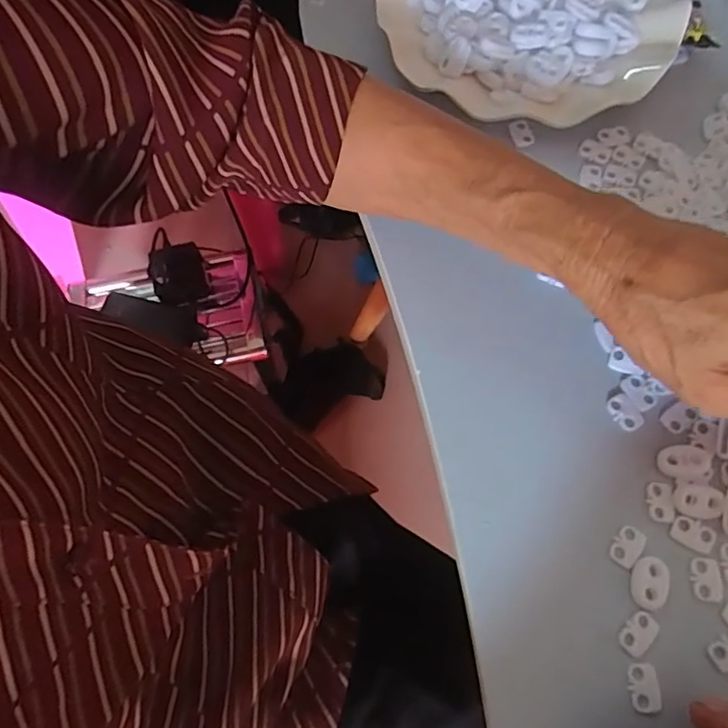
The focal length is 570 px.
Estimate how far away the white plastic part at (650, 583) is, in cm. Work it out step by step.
Edge pixels: (650, 555), (650, 610)
Actual span ≈ 2.4 cm
Apparent span = 610 − 555 = 55 px
Distance = focal length × actual span ÷ apparent span = 570 × 2.4 ÷ 55 = 24.9 cm
